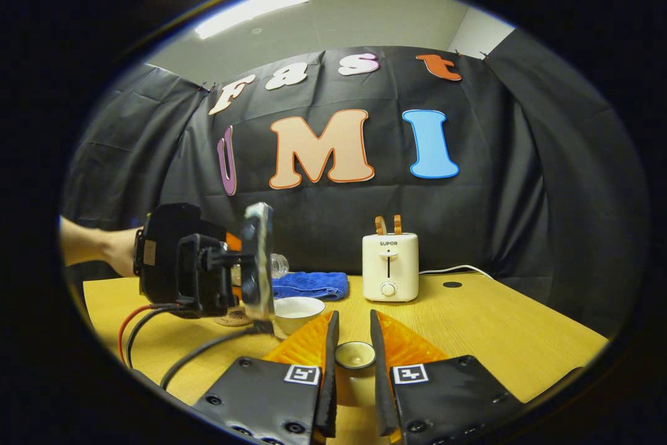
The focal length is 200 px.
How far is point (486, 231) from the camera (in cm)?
55.6
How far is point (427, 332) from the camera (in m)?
0.264
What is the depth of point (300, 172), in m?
0.640
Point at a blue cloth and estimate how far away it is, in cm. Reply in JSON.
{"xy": [319, 285], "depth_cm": 47.7}
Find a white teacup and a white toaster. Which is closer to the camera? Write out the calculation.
White teacup: pixel (297, 309), depth: about 25.8 cm
White toaster: pixel (390, 251), depth: about 40.3 cm
Comparison: 25.8 < 40.3
Closer to the camera: white teacup
